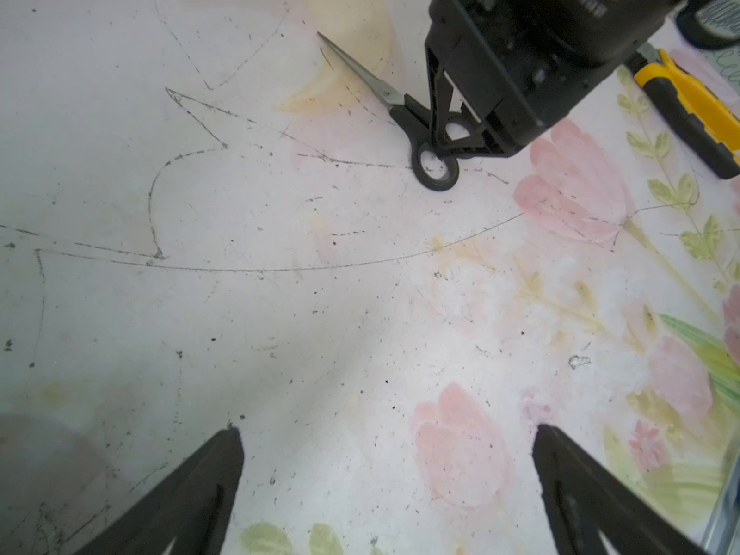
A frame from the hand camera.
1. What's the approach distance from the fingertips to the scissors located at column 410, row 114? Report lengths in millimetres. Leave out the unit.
178
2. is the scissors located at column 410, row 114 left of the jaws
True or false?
False.
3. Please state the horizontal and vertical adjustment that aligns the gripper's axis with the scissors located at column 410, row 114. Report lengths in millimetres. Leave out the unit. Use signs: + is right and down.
[15, -81]
